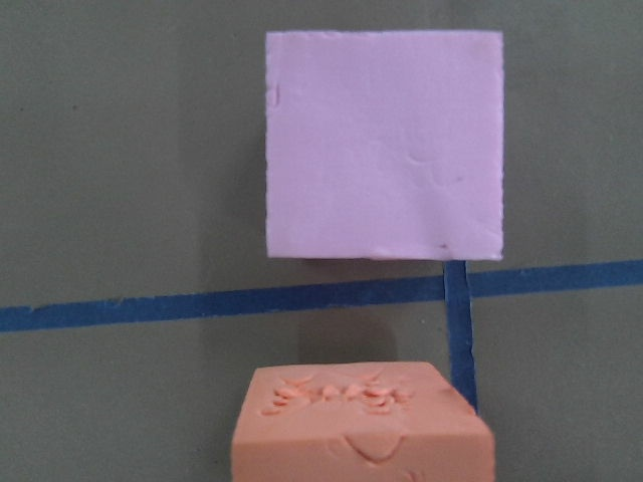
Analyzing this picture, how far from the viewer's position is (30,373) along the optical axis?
18.2 cm

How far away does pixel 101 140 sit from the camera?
181mm

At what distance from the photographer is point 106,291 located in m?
0.182

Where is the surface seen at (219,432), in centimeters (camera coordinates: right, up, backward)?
(-4.0, -7.4, -18.2)

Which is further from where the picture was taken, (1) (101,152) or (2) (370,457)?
(1) (101,152)

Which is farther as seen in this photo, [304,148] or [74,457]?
[74,457]

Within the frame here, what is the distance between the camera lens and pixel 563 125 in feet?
0.591

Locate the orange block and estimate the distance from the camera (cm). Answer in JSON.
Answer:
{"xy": [362, 422], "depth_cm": 11.4}

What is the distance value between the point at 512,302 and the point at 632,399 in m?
0.060

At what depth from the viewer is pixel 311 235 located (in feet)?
0.402

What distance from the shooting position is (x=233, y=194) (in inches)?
7.14

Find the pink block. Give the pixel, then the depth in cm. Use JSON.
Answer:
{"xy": [384, 146], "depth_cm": 12.2}

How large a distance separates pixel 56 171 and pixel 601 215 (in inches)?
8.37

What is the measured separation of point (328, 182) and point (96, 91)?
115 millimetres

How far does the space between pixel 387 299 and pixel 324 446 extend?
8.2 centimetres

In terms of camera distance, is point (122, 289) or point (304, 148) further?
point (122, 289)

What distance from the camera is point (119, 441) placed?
0.183 m

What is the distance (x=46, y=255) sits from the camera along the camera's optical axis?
182mm

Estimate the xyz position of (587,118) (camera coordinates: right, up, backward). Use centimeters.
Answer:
(10.3, 4.8, -18.0)
